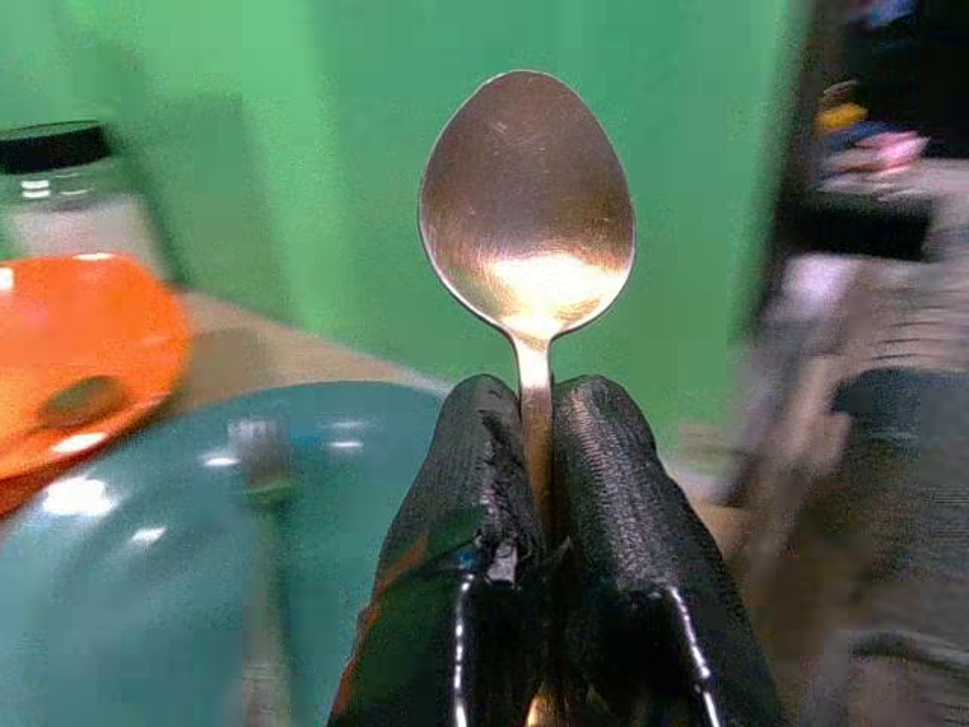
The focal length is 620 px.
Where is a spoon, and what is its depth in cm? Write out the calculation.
Location: (527, 211)
Endpoints: (473, 312), (633, 243)
Size in pixels = √((633 − 473)² + (312 − 243)²) = 174 px
Actual size ≈ 3.5 cm
Distance = focal length × actual size ÷ size in pixels = 620 × 3.5 ÷ 174 = 12.5 cm
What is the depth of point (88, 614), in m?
0.244
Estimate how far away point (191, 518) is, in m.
0.287
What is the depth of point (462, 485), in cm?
6.7
